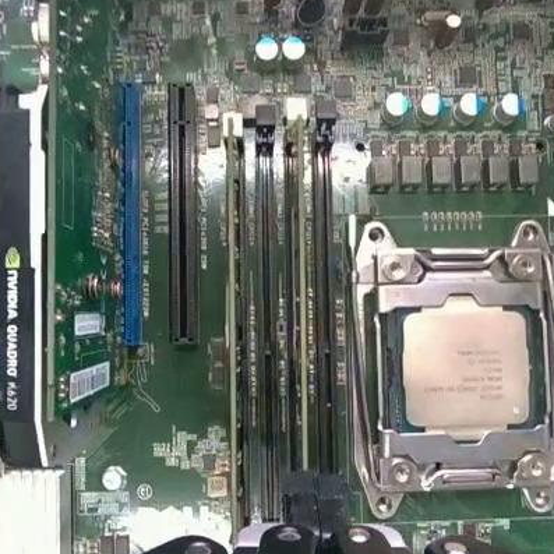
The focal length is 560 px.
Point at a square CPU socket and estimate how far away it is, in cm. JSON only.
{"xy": [466, 353], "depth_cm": 18.8}
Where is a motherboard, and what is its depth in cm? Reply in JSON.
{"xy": [203, 225], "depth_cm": 19.5}
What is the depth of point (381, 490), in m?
0.189
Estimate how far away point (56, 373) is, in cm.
12.4
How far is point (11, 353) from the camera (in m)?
0.123
